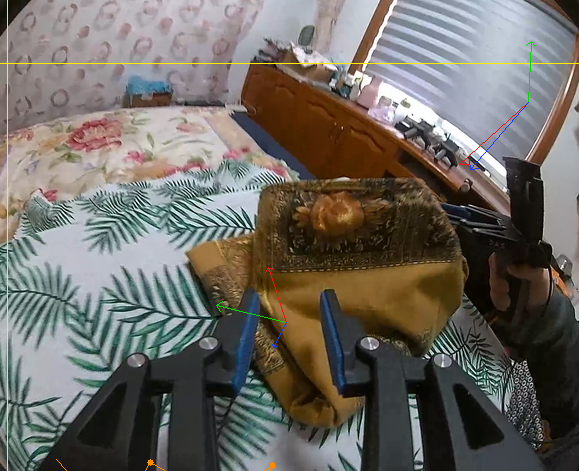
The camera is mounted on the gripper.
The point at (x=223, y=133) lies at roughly 40.3 inches from the camera.
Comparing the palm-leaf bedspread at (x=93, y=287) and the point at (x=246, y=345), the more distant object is the palm-leaf bedspread at (x=93, y=287).
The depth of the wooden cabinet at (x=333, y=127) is 54.3 inches.
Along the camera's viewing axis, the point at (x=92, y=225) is 7.3 inches out.
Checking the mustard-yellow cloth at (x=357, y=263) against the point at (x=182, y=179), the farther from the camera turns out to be the point at (x=182, y=179).
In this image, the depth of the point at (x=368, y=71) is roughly 59.8 inches.
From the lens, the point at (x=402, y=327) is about 6.1 inches away.
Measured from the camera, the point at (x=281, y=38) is 66.6 inches away.
